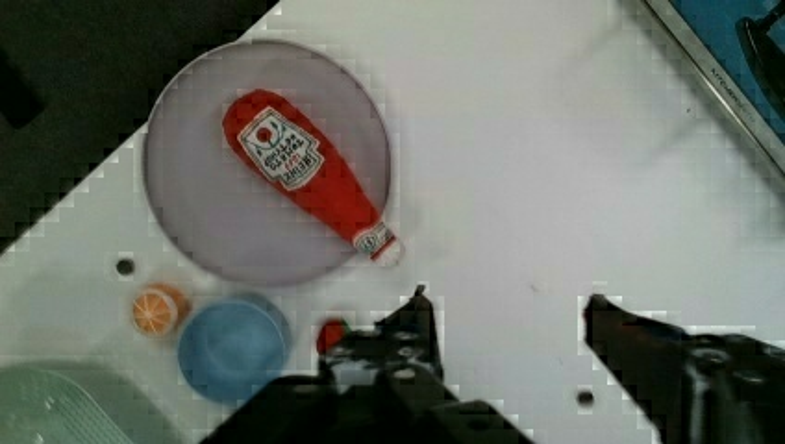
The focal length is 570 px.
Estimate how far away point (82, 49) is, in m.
1.238
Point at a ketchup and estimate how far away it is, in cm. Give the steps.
Location: (306, 171)
Edges: (232, 104), (401, 244)
Size in the image = √((401 - 232)² + (244 - 104)²) = 219 px
Real size ≈ 21.3 cm
Distance from the camera = focal length · real size / size in the image = 570 · 21.3 / 219 = 55.4 cm
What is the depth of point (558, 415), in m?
0.583
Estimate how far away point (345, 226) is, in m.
0.543
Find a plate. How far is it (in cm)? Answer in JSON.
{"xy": [202, 202], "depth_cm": 56.9}
